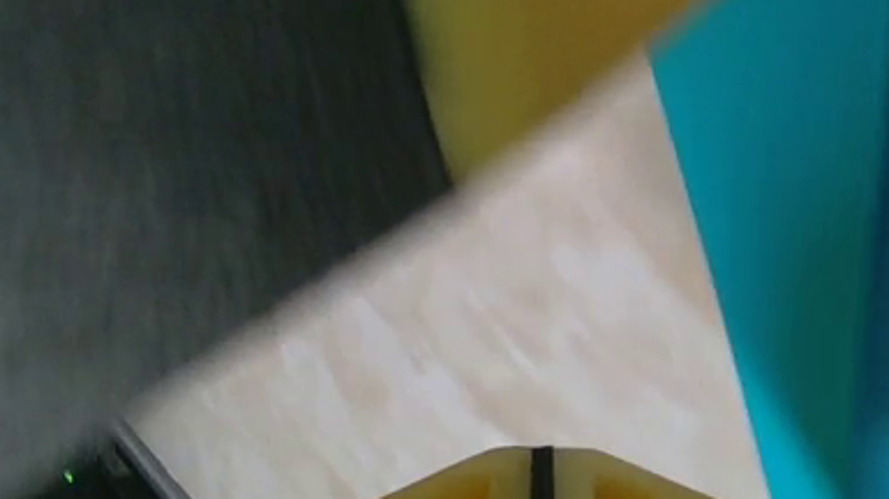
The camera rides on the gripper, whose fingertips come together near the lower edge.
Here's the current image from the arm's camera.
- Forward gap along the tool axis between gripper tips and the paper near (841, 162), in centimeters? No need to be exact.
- about 2 centimeters
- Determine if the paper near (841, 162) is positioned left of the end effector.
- no
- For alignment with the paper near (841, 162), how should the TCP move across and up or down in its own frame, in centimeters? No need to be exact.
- right by 3 centimeters; up by 3 centimeters
